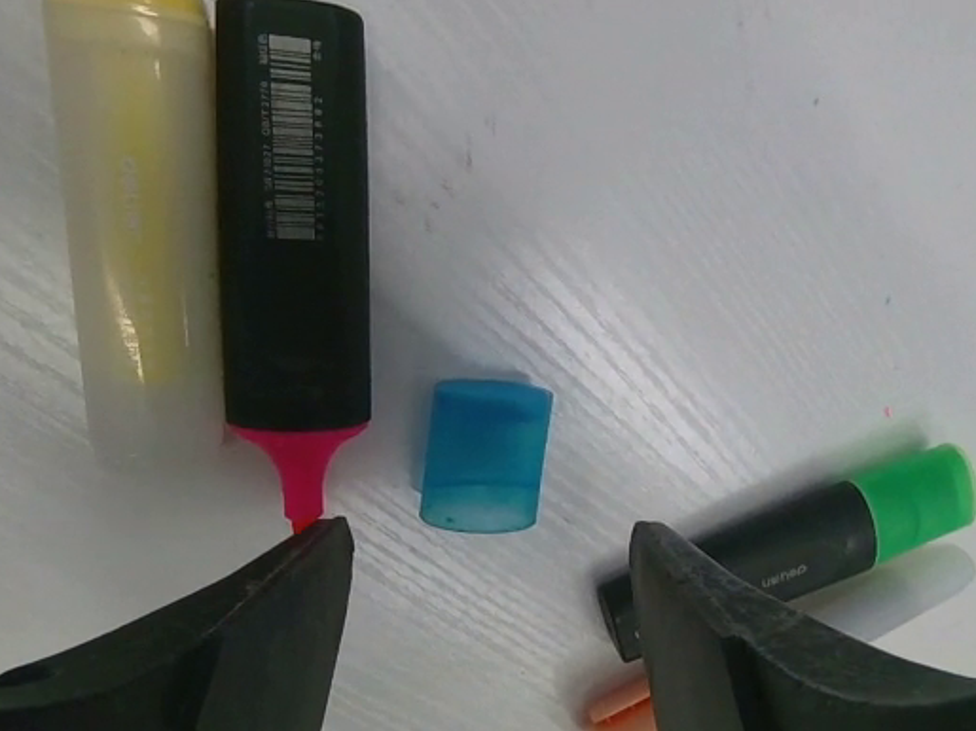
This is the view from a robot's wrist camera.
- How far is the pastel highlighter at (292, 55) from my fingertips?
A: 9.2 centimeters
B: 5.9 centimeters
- A: 9.2 centimeters
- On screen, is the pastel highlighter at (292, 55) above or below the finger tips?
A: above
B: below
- A: above
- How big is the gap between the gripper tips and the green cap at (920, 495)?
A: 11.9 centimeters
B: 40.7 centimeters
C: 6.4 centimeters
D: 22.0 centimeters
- A: 11.9 centimeters
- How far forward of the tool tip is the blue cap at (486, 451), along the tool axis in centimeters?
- 1.7 centimeters
